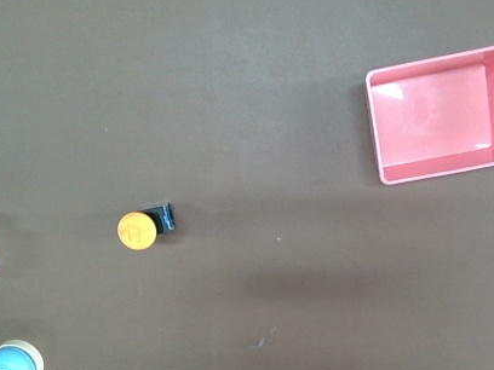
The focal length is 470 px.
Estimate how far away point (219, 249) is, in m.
0.555
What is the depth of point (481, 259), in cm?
54.5
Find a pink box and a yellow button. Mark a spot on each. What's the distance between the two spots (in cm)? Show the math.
Pink box: pixel (447, 113), depth: about 50.6 cm
Yellow button: pixel (138, 232), depth: about 47.2 cm
Offset in the image plane: about 34.9 cm
Depth offset = 50.6 - 47.2 = 3.4 cm
Total distance = sqrt(offset in the image plane^2 + depth offset^2) = sqrt(34.9^2 + 3.4^2) = 35.1 cm
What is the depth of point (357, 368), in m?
0.585
